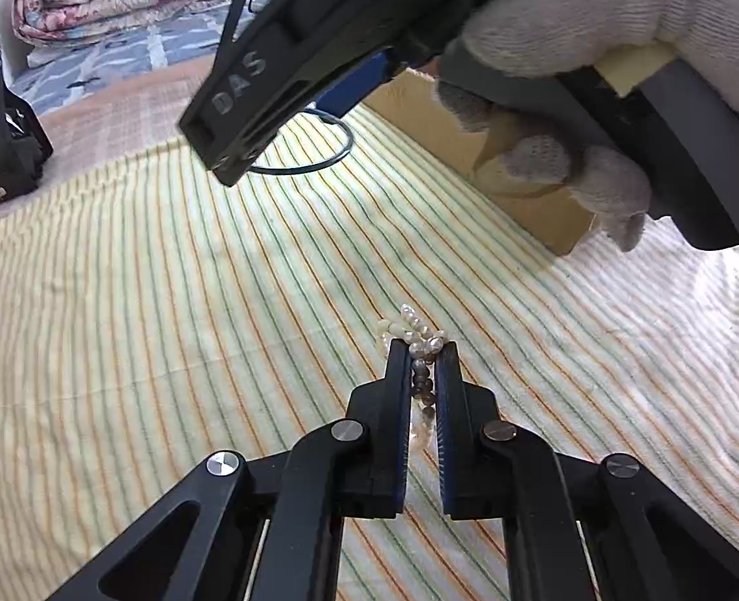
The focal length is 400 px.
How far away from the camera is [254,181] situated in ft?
0.837

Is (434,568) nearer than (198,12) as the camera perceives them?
Yes

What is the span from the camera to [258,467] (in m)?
0.077

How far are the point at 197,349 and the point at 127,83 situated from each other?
1.486 ft

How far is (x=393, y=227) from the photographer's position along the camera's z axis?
225 mm

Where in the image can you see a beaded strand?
(415, 338)

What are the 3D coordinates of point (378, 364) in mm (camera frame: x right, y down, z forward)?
(4, 28, 171)

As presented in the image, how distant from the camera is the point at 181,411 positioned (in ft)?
0.500

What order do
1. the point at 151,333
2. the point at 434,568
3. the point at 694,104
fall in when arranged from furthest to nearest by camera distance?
the point at 151,333 → the point at 434,568 → the point at 694,104

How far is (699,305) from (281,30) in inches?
10.27

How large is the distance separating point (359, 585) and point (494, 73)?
6.82 inches

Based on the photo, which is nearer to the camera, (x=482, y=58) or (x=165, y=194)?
(x=482, y=58)

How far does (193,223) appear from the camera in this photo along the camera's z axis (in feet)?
0.736

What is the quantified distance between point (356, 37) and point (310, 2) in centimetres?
1.5

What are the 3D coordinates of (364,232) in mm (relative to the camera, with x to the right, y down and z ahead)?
(-3, -38, 222)

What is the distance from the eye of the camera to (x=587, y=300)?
191mm

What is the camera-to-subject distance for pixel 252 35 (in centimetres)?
7.4

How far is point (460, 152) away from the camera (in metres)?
0.243
